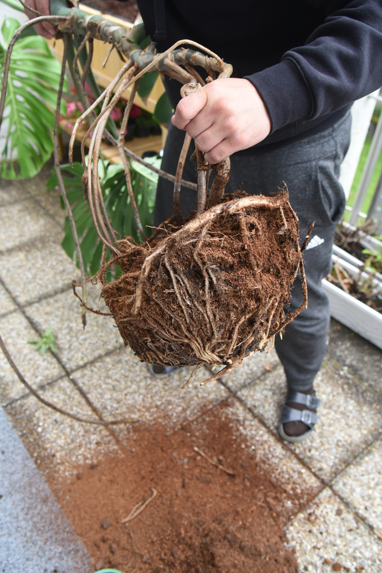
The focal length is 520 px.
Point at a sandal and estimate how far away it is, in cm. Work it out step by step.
Pixel: (299, 414)
Edges: (290, 441), (305, 394)
Size in the image = √((305 - 290)² + (441 - 394)²) = 49 px
Physical size ≈ 16.6 cm
Distance from the camera = focal length × physical size / size in the image = 520 × 16.6 / 49 = 176.2 cm
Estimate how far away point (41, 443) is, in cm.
173.0
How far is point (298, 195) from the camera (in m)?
1.314
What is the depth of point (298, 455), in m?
1.722
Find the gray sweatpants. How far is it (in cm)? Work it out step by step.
Pixel: (308, 204)
Edges: (264, 146), (310, 385)
Size in the image = √((310 - 264)² + (385 - 146)²) = 243 px
Physical size ≈ 62.6 cm
Distance from the camera = focal length × physical size / size in the image = 520 × 62.6 / 243 = 134.0 cm
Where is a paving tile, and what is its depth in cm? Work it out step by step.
Pixel: (146, 390)
Edges: (76, 377), (225, 397)
Size in the image = √((225 - 76)² + (397 - 377)²) = 150 px
Physical size ≈ 54.4 cm
Distance from the camera = focal length × physical size / size in the image = 520 × 54.4 / 150 = 188.6 cm
